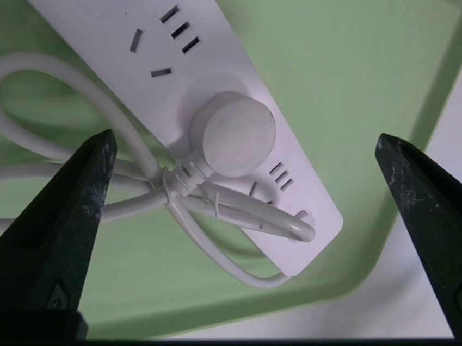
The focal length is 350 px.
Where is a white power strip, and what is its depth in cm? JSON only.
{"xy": [146, 30], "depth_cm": 11.5}
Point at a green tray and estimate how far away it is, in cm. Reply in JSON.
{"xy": [355, 24], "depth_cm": 19.6}
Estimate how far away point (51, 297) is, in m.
0.07
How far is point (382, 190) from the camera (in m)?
0.27
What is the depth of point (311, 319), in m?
0.30
